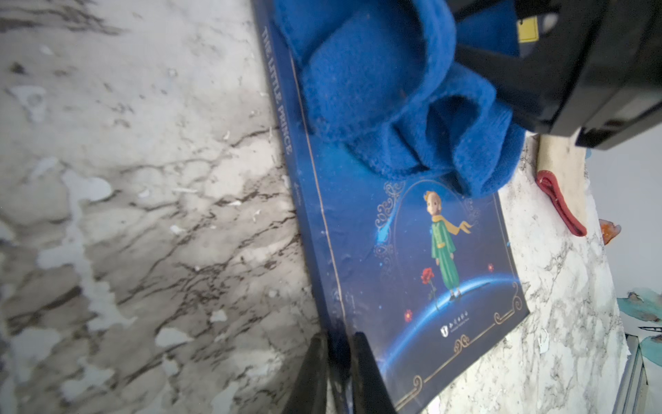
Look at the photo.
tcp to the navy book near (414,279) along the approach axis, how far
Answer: Still 34 mm.
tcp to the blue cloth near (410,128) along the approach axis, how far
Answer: Still 48 mm.
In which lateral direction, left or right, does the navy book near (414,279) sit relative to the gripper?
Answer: Right, judging by the image.
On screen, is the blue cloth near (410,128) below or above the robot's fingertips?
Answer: In the image, the blue cloth near (410,128) is above the robot's fingertips.
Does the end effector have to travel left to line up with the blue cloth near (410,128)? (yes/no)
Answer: no
